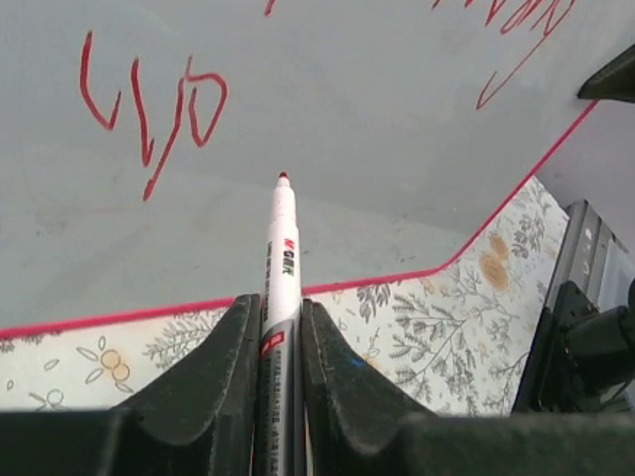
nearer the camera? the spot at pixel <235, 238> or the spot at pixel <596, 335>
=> the spot at pixel <235, 238>
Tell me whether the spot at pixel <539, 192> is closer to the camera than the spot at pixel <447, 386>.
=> no
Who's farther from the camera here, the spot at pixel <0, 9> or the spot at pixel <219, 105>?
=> the spot at pixel <219, 105>
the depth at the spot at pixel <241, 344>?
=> ~106 mm
